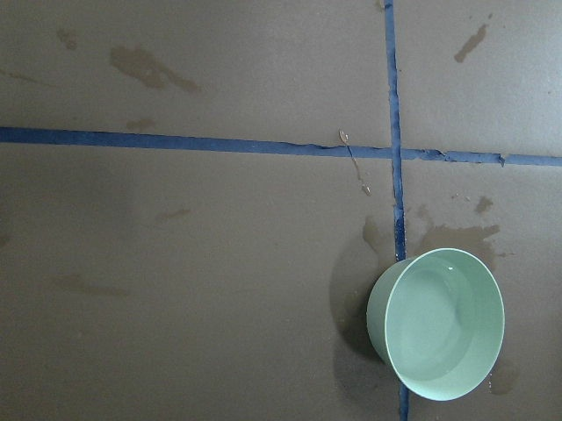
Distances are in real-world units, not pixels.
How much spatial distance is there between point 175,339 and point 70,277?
0.274 feet

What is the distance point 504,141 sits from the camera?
0.41 m

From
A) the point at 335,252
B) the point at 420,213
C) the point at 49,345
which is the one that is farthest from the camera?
the point at 420,213

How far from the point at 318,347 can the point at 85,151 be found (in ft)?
0.76

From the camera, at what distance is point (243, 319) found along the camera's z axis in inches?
12.32

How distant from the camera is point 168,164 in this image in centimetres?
29.9

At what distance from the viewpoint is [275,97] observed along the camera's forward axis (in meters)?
0.33

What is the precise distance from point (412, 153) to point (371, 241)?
0.09 metres

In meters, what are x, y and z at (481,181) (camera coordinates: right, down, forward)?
(0.196, -0.030, 0.399)

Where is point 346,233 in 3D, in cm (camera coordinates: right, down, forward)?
(5.5, 1.8, 34.7)

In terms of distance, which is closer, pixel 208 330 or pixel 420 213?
pixel 208 330

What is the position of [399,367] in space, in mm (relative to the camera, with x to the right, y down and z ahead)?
(100, 131, 344)

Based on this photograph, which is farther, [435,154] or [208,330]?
[435,154]

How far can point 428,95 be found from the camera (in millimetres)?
383

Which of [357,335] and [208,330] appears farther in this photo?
[357,335]

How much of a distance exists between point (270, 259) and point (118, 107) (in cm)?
15.8

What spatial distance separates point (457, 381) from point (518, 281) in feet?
0.44

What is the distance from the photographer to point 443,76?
39.0cm

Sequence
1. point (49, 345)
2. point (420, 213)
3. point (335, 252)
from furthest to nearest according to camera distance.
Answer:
1. point (420, 213)
2. point (335, 252)
3. point (49, 345)

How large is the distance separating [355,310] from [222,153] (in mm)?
170

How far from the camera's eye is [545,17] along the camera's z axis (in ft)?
1.45

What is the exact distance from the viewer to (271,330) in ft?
1.05

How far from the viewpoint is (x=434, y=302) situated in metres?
0.36
